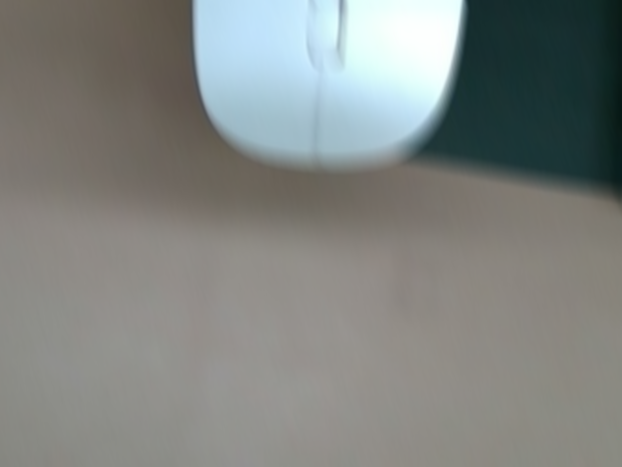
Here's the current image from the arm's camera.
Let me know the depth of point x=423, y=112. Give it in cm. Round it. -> 15 cm
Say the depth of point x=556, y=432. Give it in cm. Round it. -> 32 cm
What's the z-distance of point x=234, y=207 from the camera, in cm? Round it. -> 31 cm
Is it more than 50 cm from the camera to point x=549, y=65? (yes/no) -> no
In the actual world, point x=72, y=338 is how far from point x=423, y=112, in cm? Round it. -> 21 cm
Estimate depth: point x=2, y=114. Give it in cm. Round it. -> 30 cm
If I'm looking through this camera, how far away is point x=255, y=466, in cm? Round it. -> 30 cm
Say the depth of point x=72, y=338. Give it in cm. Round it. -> 30 cm
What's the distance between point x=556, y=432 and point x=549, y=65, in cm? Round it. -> 17 cm
